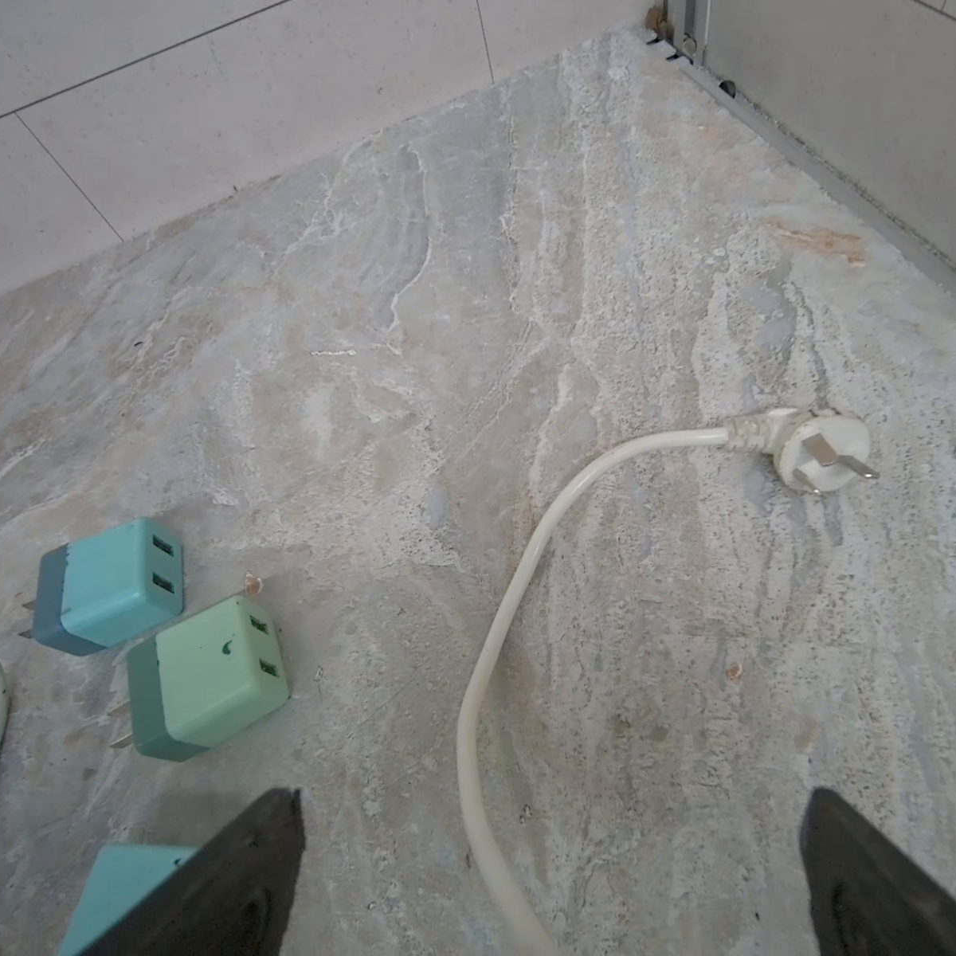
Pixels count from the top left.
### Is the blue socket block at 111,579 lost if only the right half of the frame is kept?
yes

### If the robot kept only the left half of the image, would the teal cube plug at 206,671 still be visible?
yes

